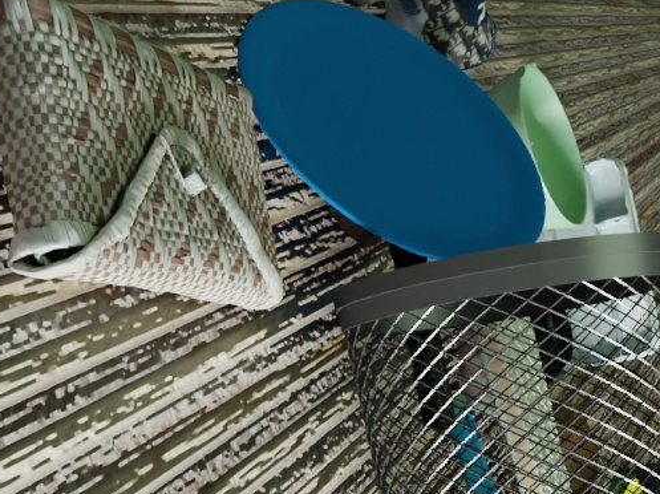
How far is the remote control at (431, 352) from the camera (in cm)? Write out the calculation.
Edge pixels: (407, 250), (443, 429)
True span across the line of sight ≈ 13.2 cm
Span in the image = √((443 − 407)² + (429 − 250)²) = 183 px
Focal length ≈ 1220 px
Depth = focal length × true span ÷ span in the image = 1220 × 13.2 ÷ 183 = 88.0 cm
